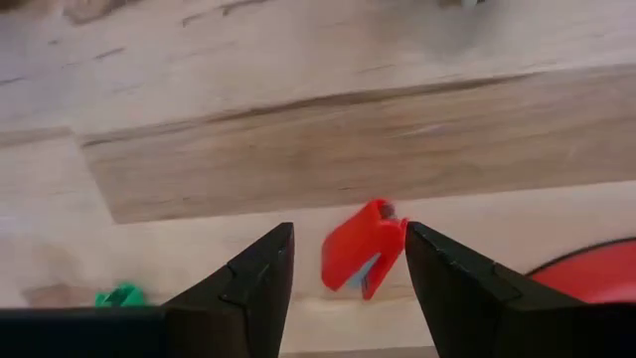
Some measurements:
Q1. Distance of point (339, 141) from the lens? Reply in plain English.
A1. That's 12.4cm.

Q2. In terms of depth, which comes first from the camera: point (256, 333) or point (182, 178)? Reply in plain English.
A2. It looks like point (256, 333) is nearer.

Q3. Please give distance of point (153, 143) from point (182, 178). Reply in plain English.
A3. roughly 1.8cm

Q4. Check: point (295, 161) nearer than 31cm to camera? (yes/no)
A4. yes

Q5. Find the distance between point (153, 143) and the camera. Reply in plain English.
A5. Maybe 12.7cm.

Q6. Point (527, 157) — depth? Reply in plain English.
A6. Depth: 12.4cm.

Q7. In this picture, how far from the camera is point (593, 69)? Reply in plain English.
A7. Roughly 11.0cm.

